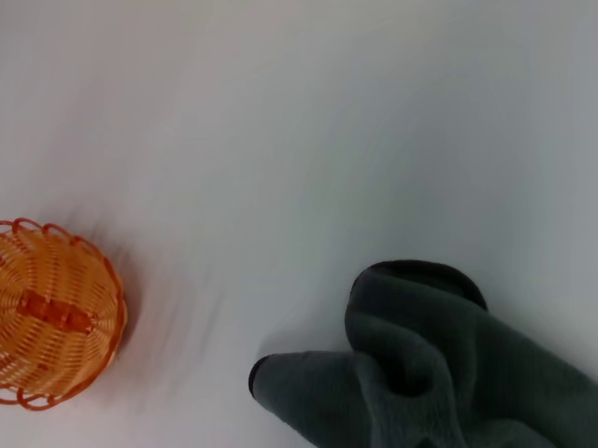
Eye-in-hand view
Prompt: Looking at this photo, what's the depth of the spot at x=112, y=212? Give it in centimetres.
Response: 41.2 centimeters

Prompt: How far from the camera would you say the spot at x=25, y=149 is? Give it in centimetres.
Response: 43.4 centimeters

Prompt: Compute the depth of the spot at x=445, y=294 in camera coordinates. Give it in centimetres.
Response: 31.6 centimeters

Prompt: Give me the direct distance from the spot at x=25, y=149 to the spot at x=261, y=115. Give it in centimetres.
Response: 18.0 centimeters

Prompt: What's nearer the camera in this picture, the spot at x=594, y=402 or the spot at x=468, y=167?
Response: The spot at x=594, y=402

